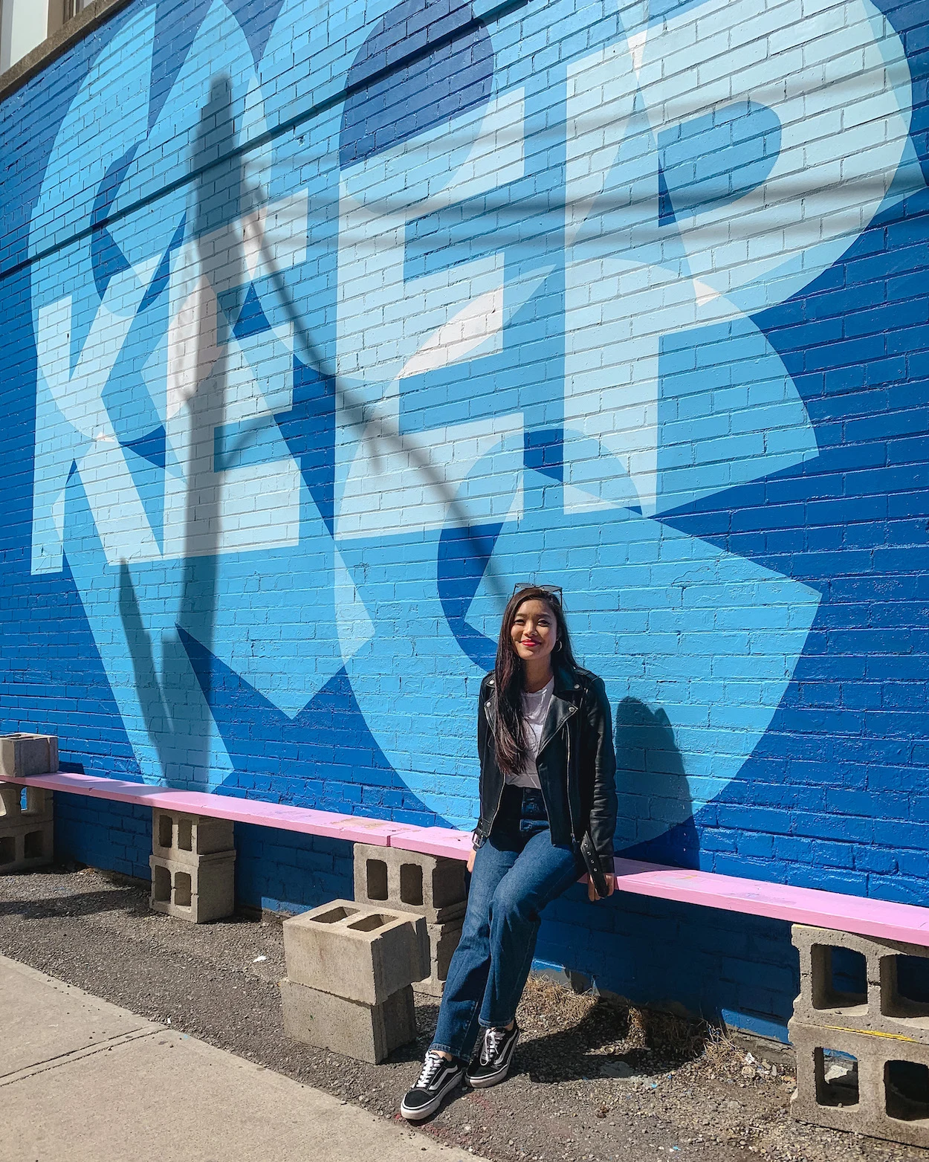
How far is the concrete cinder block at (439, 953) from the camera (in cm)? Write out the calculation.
Opposite edges: (452, 920), (434, 997)
Actual span ≈ 34.4 cm
Span in the image = √((452 − 434)² + (997 − 920)²) = 79 px
Focal length ≈ 980 px
Distance from the camera = focal length × actual span ÷ span in the image = 980 × 34.4 ÷ 79 = 426.7 cm
